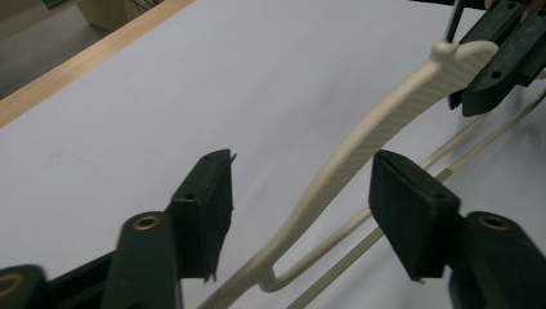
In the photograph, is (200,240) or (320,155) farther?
(320,155)

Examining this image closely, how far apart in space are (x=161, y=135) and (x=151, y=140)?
11mm

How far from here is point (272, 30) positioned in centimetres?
38.8

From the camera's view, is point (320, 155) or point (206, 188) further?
point (320, 155)

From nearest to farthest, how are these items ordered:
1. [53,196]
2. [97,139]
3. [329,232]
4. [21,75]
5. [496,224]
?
[496,224]
[329,232]
[53,196]
[97,139]
[21,75]

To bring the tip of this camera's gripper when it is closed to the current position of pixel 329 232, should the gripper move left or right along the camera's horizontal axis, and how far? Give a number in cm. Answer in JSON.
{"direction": "right", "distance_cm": 3.2}

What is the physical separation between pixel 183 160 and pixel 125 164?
0.056 m

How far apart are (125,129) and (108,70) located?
122 mm

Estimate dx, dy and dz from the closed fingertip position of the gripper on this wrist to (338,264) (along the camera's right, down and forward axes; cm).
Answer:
(3.5, 6.9, 8.1)

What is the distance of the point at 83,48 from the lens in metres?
1.570

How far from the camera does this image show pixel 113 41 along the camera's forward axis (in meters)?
0.444

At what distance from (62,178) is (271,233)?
205 mm

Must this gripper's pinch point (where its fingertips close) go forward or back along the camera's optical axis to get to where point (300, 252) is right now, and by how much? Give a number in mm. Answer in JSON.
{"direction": "forward", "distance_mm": 87}

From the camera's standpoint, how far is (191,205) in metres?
0.070

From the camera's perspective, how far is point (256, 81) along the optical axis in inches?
12.69

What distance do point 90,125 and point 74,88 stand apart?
0.083 metres

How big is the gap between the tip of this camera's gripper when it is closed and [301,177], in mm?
128

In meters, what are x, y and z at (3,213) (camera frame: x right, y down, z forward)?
(-0.234, 0.051, 0.241)

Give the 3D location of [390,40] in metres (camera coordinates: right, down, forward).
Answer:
(0.148, -0.144, 0.351)

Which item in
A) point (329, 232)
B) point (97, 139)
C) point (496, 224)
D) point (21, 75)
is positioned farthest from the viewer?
point (21, 75)

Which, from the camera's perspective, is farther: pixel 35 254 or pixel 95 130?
pixel 95 130

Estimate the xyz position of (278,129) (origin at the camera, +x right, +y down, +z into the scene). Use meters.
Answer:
(0.005, -0.025, 0.274)

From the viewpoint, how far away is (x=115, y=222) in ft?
0.746

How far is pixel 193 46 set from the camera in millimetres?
378

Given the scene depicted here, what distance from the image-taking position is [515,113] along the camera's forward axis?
0.859ft

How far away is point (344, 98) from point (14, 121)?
1.205ft

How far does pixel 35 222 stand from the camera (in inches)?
9.18
